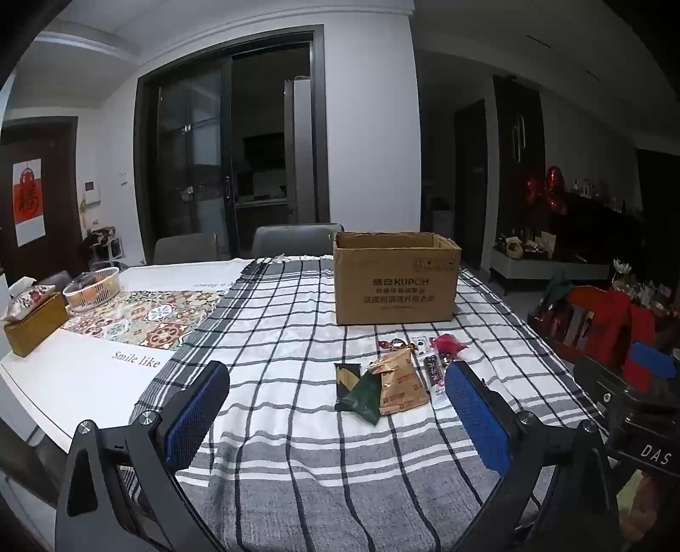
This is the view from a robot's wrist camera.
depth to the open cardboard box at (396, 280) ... 18.1 in
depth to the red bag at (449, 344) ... 14.7 in
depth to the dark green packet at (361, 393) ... 12.3 in
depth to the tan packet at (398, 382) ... 11.9 in
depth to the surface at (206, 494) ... 7.2 in
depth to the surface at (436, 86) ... 106.5 in
